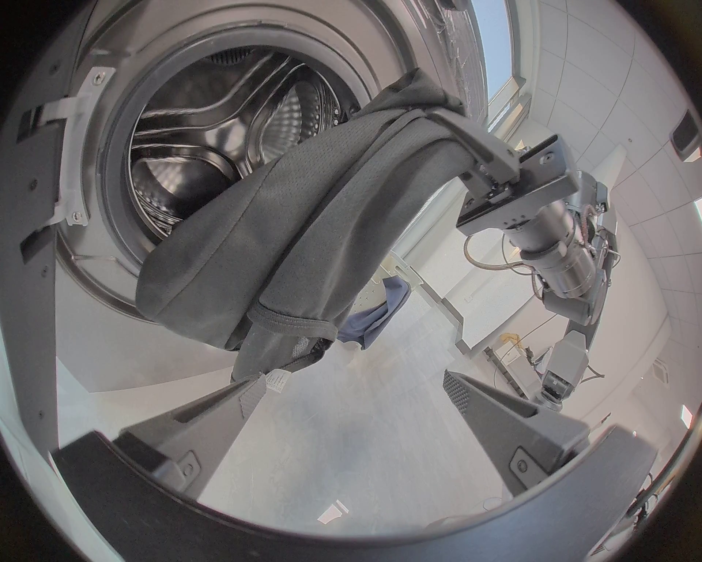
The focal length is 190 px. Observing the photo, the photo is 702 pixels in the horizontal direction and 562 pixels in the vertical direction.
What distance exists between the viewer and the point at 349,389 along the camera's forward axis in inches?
24.79

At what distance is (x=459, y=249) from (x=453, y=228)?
26.7 cm

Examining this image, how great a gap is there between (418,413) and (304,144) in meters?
0.98

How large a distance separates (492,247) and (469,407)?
2.57 meters

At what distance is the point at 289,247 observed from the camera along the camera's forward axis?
10.9 centimetres

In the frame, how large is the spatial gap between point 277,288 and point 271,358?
68mm

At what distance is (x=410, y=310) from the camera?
1596 millimetres

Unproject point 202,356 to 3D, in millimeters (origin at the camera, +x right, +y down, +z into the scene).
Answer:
(-306, 157, 313)

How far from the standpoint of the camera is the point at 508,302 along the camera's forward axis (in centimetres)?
158.8

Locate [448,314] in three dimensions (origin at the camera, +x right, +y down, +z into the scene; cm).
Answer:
(130.9, 44.8, 236.4)

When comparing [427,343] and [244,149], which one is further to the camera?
[427,343]

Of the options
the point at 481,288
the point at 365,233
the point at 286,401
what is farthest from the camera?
the point at 481,288

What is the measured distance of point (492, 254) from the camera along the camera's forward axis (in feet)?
6.58

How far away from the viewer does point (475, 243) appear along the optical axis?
6.662 feet

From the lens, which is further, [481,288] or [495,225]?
[481,288]

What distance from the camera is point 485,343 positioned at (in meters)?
1.53

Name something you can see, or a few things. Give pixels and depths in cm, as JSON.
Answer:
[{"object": "blue cloth", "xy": [381, 307], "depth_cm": 69.1}]

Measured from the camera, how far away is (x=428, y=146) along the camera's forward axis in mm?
96
